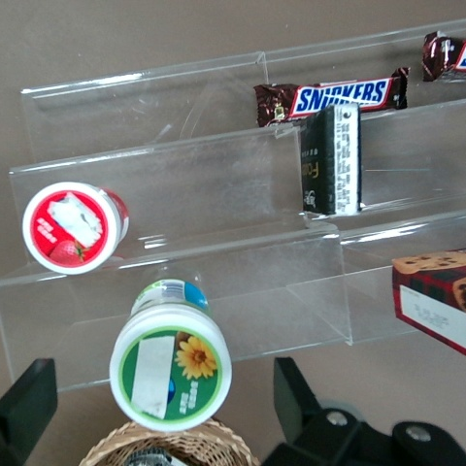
- the red-lid bottle at <74, 227> from gripper fingertips (centimeters): 10.1
- the rack at <195, 252> from gripper fingertips (centimeters): 10.3
- the gum at <170, 366> from gripper fingertips (centimeters): 0.6
